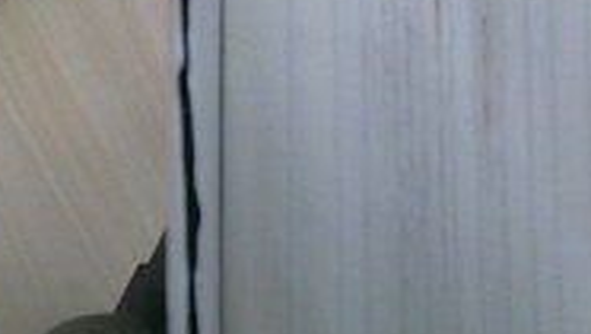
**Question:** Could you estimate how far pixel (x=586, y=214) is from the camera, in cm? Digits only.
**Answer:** 6.1

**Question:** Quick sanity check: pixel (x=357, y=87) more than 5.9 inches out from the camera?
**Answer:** no

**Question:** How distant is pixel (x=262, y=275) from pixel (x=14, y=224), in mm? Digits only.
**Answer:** 246

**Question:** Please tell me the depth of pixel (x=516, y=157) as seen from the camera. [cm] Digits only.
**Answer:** 6.2

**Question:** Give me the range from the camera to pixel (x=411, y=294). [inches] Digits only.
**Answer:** 2.5

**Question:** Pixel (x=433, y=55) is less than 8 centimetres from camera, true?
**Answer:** yes

